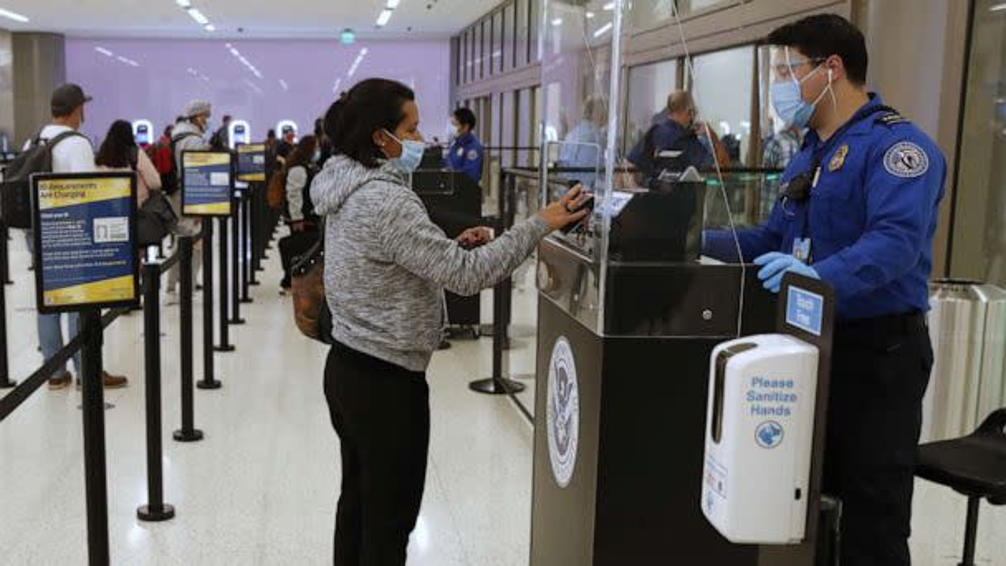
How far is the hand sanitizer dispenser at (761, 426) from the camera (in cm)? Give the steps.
Opposite edges: (766, 333), (751, 544)
Physical span ≈ 29.5 cm
Span in pixels = √((766 − 751)² + (544 − 333)²) = 212 px
Focal length ≈ 990 px
Depth = focal length × physical span / span in pixels = 990 × 29.5 / 212 = 137.8 cm
